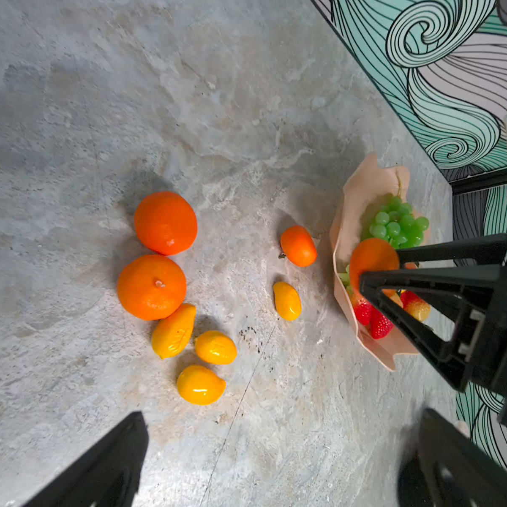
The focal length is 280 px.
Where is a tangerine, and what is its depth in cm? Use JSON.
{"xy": [152, 287], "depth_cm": 18.4}
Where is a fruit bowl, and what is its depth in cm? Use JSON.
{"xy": [372, 182], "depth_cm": 38.3}
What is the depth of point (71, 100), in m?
0.187
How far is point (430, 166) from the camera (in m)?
0.677
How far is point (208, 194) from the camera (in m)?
0.253
